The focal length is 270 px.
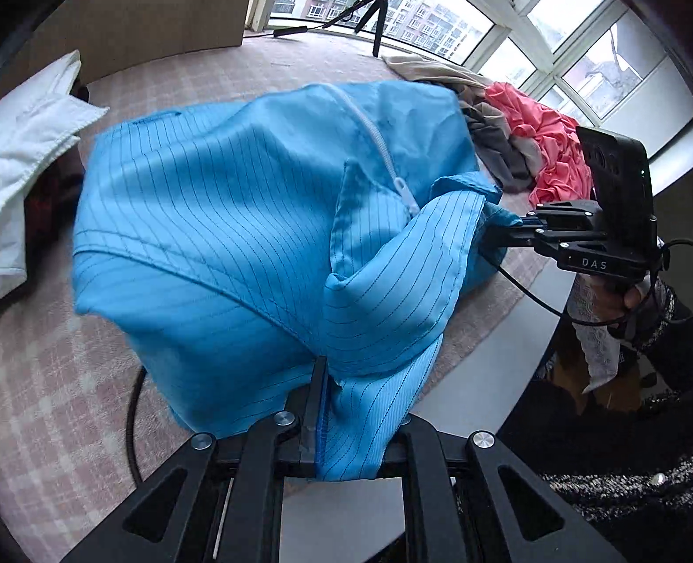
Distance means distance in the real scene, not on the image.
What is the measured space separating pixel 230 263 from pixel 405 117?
164 mm

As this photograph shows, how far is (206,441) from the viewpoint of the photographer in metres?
0.06

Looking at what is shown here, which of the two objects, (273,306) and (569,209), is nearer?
(273,306)

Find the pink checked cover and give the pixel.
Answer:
[61,370]

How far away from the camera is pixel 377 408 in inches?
3.15

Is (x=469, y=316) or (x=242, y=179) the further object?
(x=469, y=316)

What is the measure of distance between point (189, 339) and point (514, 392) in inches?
10.49

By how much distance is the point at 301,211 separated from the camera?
0.13 m

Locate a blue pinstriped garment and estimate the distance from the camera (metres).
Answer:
[224,225], 0.107 metres

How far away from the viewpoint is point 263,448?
0.06 m

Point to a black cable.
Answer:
(130, 421)

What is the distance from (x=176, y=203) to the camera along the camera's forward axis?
0.10 m

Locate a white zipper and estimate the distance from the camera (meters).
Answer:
[378, 142], 0.149 meters

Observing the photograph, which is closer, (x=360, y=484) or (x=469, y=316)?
(x=360, y=484)

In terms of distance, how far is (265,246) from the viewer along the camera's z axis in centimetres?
11.1

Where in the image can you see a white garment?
(35,142)

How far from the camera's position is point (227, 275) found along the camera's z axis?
9.9 cm

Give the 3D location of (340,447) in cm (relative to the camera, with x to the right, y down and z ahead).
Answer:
(-0.2, 5.6, 7.9)

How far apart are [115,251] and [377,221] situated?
0.395ft

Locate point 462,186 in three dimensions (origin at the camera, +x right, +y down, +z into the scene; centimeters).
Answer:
(7.3, -6.1, 15.3)

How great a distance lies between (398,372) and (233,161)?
0.12 metres

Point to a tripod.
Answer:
[379, 31]

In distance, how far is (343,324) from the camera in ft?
0.31
